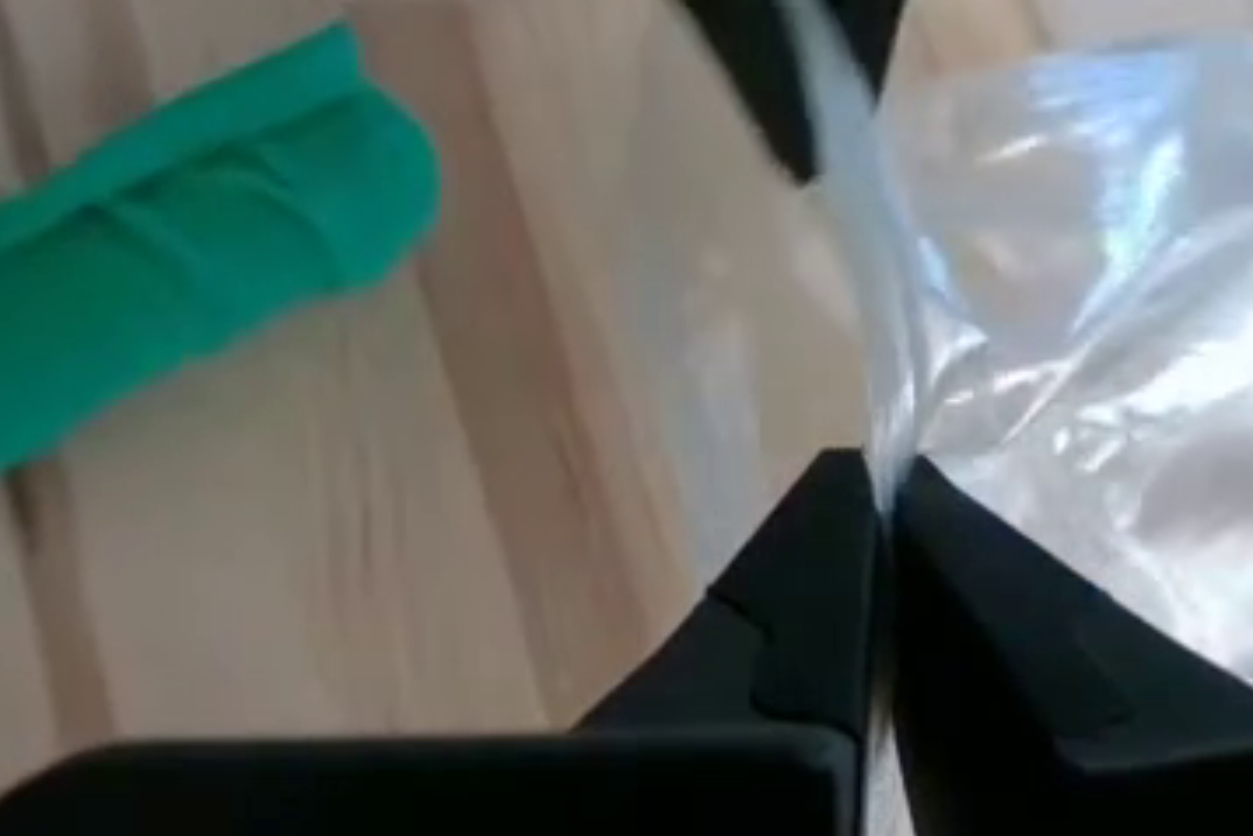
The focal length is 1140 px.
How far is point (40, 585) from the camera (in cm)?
20.9
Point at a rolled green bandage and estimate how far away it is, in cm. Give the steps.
Location: (120, 246)
Edges: (79, 154), (186, 362)
Size in the image = √((186 − 79)² + (362 − 154)²) = 234 px
Physical size ≈ 4.1 cm
Distance = focal length × physical size ÷ size in the image = 1140 × 4.1 ÷ 234 = 20.0 cm
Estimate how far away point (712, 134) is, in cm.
31.0
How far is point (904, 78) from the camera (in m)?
0.35
